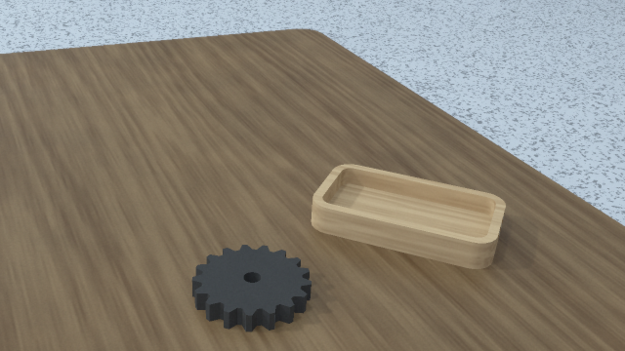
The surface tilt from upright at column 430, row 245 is 0°.
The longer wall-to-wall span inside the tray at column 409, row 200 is 0.07m.
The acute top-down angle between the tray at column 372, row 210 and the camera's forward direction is 72°.
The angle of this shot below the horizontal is 28°.
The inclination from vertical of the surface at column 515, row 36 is 90°.
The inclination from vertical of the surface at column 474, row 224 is 90°.
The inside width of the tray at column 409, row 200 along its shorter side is 0.03m.
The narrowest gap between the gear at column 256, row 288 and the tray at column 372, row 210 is 0.03m.
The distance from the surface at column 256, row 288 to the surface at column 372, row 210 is 0.08m.
